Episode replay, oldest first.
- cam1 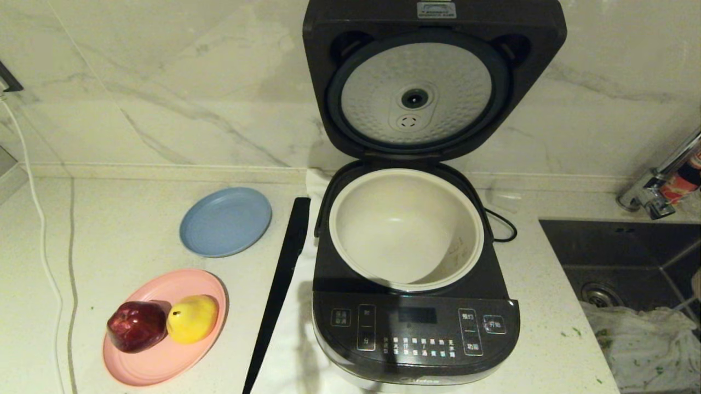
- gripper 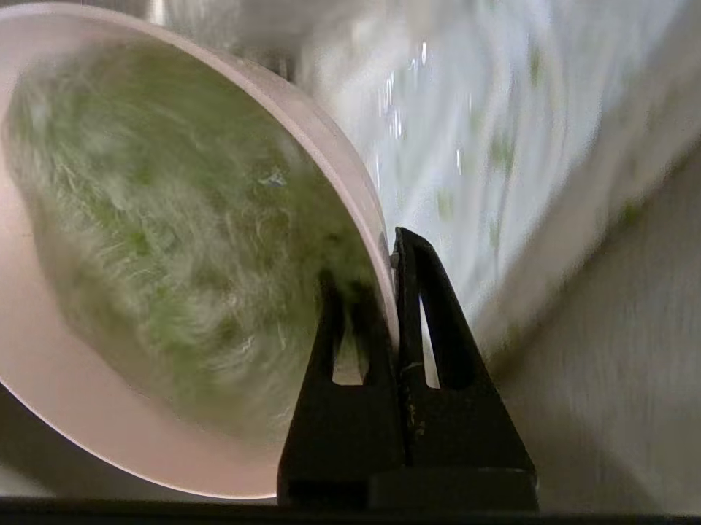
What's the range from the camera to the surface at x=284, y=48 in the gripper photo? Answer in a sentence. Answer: The surface at x=284, y=48 in the gripper photo sits about 358 millimeters away.
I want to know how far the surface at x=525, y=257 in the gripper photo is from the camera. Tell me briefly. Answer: Depth: 371 millimeters.
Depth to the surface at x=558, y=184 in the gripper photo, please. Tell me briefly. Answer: Roughly 347 millimeters from the viewpoint.
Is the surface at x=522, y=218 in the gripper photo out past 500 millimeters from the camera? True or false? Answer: false
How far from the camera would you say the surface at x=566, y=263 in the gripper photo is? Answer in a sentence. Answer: It's about 365 millimeters away.
